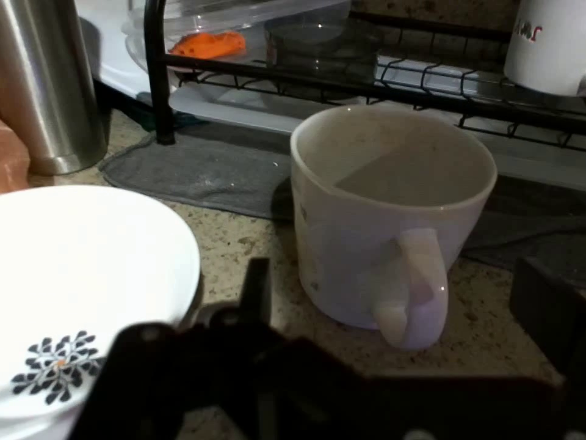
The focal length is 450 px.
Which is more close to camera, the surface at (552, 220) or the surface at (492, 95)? the surface at (552, 220)
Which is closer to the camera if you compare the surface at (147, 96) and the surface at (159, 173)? the surface at (159, 173)
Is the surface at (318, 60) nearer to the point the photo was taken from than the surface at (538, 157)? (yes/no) no
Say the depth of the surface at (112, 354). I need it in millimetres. 100 mm
